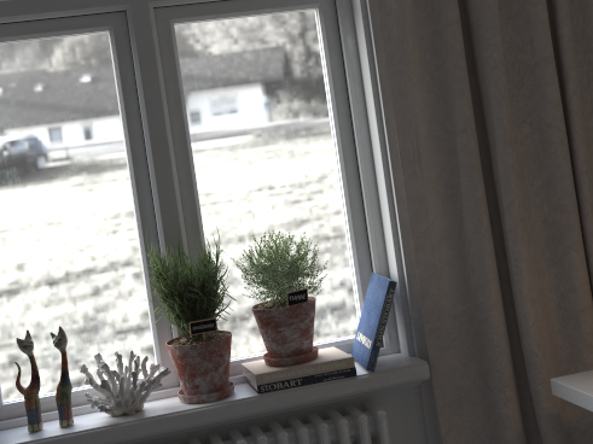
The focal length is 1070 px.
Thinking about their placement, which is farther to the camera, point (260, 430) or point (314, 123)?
point (314, 123)

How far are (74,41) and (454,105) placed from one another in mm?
917

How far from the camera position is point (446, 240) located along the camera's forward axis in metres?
2.56

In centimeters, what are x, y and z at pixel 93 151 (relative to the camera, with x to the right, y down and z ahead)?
(-49, -17, 257)

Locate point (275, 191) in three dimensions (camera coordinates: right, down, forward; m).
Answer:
(-0.05, -0.08, 2.67)

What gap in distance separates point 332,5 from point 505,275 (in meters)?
0.80

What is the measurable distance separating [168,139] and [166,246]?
0.26 meters

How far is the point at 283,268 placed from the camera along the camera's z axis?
8.35 feet

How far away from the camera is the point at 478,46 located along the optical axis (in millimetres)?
2503

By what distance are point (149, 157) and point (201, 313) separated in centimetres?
39

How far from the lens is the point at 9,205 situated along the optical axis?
253cm

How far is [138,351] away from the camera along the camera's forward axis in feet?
8.58

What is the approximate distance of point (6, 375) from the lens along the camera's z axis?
2.55 metres

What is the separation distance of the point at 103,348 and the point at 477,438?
36.5 inches

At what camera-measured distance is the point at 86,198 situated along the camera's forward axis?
257 cm

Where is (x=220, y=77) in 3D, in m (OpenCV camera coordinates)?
(-0.19, -0.36, 2.63)

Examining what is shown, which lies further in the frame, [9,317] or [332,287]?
[332,287]

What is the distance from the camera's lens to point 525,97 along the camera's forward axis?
2.57 metres

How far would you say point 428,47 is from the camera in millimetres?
2527

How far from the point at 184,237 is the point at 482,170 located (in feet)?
2.43
